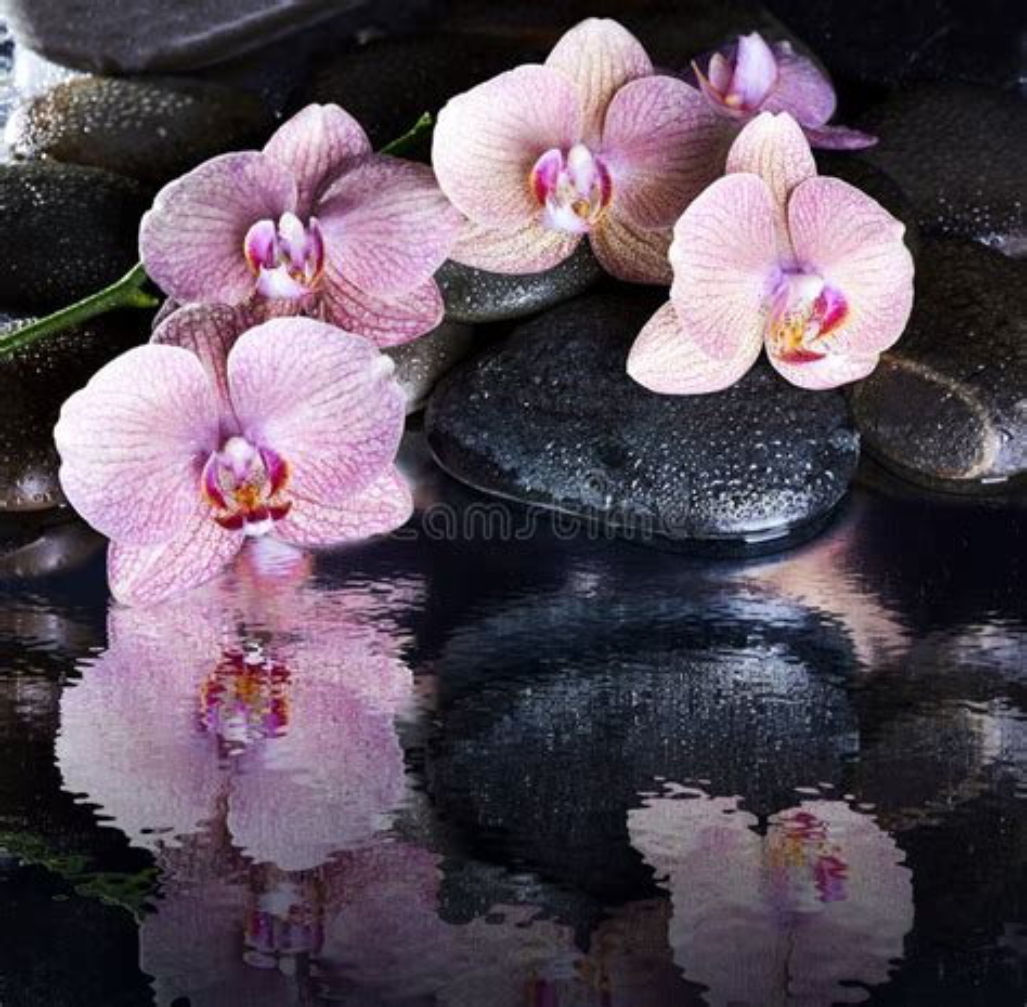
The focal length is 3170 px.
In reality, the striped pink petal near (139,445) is 48 millimetres wide.
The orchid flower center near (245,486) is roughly 21 millimetres across.
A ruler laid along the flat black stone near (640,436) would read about 110 millimetres.
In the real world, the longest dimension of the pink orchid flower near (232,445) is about 86 millimetres.
